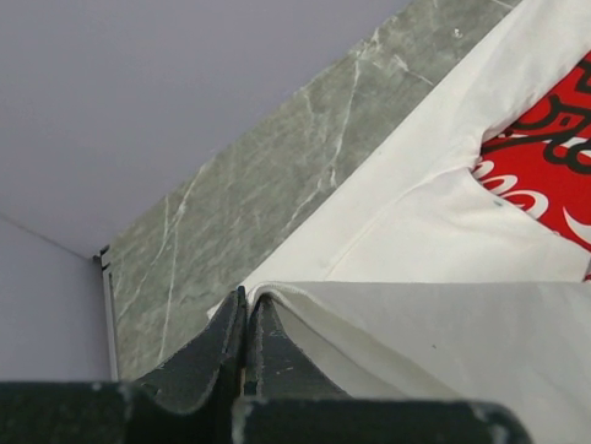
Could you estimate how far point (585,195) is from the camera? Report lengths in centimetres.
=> 35.8 centimetres
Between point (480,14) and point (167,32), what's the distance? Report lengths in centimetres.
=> 31.6 centimetres
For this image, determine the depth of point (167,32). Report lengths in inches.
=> 19.8 inches
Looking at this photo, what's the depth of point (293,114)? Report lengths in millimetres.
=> 575 millimetres
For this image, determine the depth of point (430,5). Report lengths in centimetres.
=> 53.5 centimetres
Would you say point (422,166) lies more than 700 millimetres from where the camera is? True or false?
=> false
